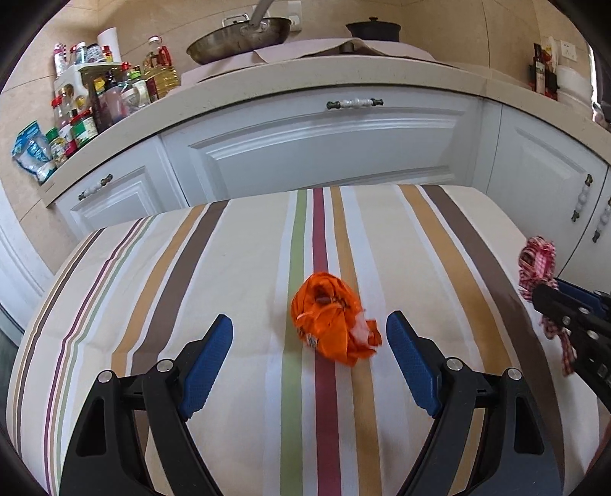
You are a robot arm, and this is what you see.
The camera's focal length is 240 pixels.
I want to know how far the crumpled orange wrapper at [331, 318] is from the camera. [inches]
~4.8 in
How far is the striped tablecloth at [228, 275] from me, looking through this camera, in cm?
~19.9 cm
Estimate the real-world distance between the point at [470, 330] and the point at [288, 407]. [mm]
~129 mm
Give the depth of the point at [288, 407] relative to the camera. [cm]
~11.4 cm
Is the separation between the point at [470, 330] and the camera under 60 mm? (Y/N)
N
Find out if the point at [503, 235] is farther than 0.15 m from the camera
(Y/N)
Y
